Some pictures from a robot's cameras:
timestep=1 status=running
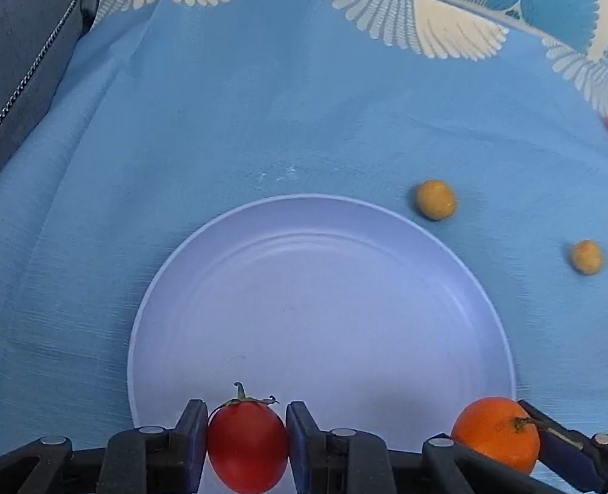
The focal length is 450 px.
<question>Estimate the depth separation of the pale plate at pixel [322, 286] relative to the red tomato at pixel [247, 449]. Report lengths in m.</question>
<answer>0.116 meters</answer>
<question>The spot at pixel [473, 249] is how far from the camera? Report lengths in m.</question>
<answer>0.289 meters</answer>
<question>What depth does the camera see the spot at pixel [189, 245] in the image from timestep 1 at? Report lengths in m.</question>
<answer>0.219 meters</answer>
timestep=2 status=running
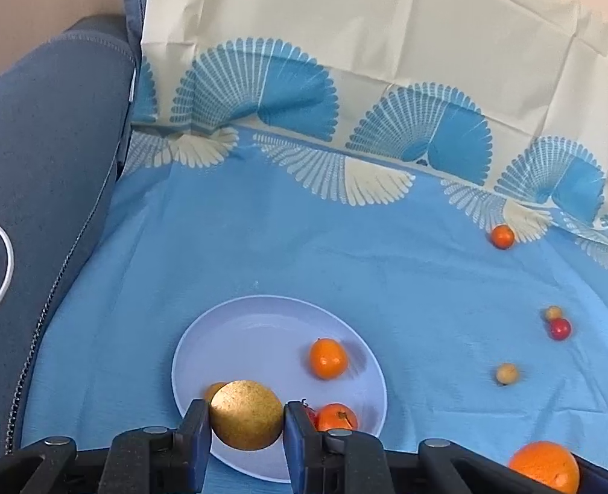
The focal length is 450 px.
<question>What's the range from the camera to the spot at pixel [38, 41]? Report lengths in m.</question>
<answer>0.742 meters</answer>
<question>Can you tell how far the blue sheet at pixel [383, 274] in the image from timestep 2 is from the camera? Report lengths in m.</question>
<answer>0.552 meters</answer>
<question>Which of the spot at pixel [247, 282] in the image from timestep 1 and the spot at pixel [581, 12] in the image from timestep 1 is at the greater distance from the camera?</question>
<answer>the spot at pixel [581, 12] in the image from timestep 1</answer>
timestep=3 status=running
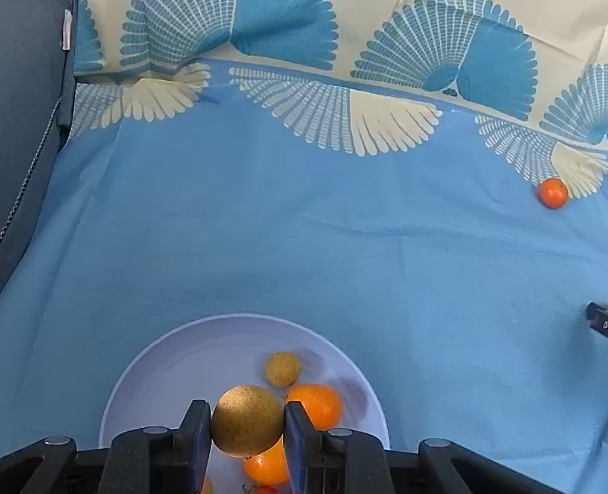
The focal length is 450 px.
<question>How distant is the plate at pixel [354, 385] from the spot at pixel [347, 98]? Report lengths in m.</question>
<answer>0.344 meters</answer>
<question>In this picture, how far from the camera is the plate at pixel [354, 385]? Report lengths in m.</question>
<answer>0.311 meters</answer>
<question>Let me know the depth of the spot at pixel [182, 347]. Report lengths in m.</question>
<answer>0.306 meters</answer>
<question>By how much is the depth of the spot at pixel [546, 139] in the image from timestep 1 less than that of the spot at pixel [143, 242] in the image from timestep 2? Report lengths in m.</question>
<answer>0.109 meters</answer>
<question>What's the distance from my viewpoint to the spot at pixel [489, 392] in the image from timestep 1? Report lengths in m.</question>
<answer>0.219 meters</answer>
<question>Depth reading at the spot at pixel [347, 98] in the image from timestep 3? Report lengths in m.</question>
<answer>0.516 meters</answer>
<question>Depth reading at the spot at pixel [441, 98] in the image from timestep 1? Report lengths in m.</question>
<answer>0.366 meters</answer>
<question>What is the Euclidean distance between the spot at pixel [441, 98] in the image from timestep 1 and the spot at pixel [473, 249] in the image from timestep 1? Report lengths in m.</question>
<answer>0.152 meters</answer>
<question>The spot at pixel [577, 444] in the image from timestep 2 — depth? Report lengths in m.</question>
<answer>0.417 meters</answer>
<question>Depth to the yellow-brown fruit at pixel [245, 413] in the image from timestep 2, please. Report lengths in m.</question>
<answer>0.128 meters</answer>
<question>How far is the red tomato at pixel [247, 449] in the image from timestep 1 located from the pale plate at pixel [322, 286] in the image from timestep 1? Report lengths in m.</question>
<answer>0.126 meters</answer>
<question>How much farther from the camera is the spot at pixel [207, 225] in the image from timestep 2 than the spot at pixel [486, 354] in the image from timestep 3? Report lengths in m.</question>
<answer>0.172 meters</answer>
